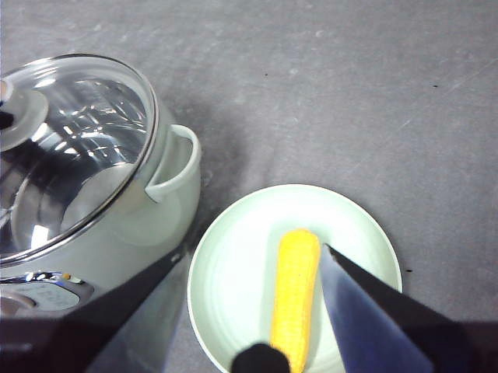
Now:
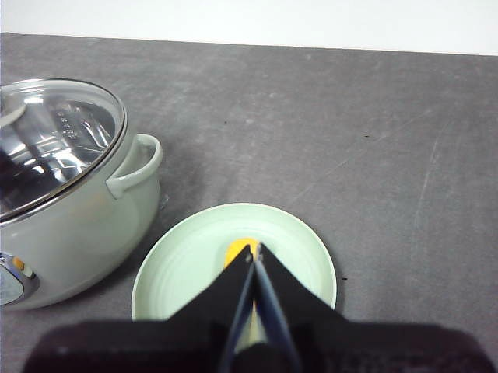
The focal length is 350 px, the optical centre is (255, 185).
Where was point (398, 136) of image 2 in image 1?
[476, 84]
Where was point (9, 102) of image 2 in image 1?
[31, 100]
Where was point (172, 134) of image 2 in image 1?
[209, 94]
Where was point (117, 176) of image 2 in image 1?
[155, 182]
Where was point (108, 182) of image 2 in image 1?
[147, 190]
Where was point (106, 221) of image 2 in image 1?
[152, 224]
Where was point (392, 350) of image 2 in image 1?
on the gripper
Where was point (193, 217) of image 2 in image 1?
[240, 203]
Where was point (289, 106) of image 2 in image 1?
[340, 48]
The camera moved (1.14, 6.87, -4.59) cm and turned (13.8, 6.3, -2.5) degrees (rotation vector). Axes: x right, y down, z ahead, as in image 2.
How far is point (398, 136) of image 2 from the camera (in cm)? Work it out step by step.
In image 1: (476, 84)
Lens distortion: small
Without the rotation = (476, 84) rotated by (-13.8, -6.3, 2.5) degrees = (421, 182)
Parallax in y = 182 - 136 = 46 px
Pixels from centre = 182 - 185 = -3 px
Depth = (focal length × move down - pixels from centre × move ahead) / parallax = (350 × 6.87 - (-3) × (-4.59)) / 46 = (2404.5 - 13.77) / 46 = 2390.73 / 46 = 52.0 cm
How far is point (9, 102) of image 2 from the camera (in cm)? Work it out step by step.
In image 1: (31, 100)
Lens distortion: small
Without the rotation = (31, 100) rotated by (-13.8, -6.3, 2.5) degrees = (-16, 172)
Parallax in y = 172 - 102 = 70 px
Pixels from centre = 172 - 185 = -13 px
Depth = (focal length × move down - pixels from centre × move ahead) / parallax = (350 × 6.87 - (-13) × (-4.59)) / 70 = (2404.5 - 59.67) / 70 = 2344.83 / 70 = 33.5 cm
